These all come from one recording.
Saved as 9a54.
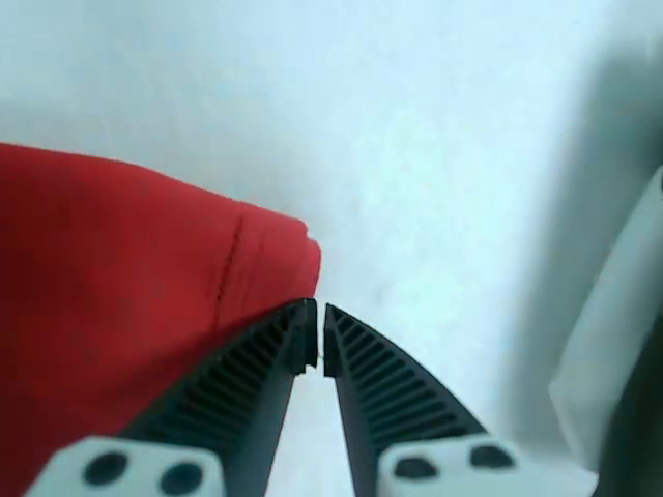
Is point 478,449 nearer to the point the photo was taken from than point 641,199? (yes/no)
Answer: yes
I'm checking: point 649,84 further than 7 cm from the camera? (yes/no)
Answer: yes
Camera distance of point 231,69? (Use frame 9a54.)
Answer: ~13.4 cm
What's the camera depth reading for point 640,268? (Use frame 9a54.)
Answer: ~12.4 cm
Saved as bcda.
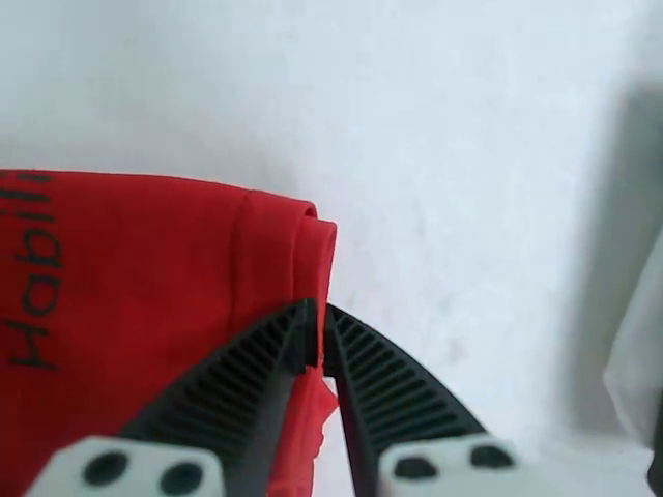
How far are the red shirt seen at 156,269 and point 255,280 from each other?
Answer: ~3.0 cm
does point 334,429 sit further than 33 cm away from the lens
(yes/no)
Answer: no
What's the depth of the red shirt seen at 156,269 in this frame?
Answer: ~14.0 cm
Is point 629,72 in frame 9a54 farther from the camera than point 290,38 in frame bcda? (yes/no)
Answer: no
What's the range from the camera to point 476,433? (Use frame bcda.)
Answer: ~8.3 cm
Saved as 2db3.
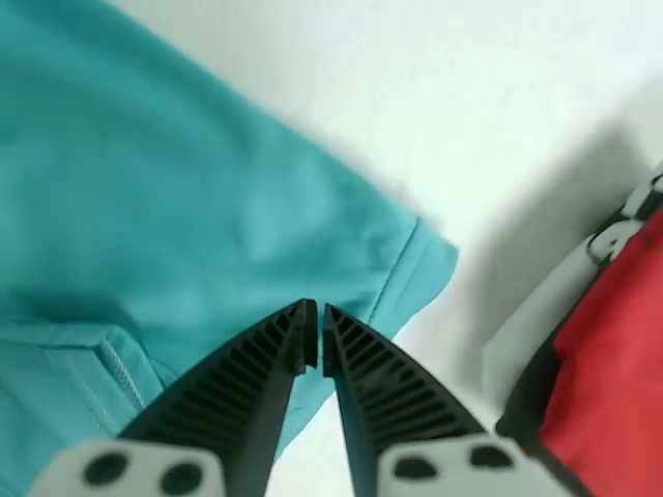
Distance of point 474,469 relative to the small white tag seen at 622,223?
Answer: ~16.4 cm
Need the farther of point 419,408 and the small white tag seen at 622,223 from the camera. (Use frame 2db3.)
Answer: the small white tag seen at 622,223
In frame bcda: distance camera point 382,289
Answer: ~16.5 cm
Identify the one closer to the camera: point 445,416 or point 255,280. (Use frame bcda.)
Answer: point 445,416
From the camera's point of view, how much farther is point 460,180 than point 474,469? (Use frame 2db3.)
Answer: ~13.4 cm
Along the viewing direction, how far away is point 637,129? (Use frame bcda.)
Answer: ~15.8 cm
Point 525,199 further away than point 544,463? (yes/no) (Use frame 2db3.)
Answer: yes
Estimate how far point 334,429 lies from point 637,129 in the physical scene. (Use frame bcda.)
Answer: ~14.7 cm
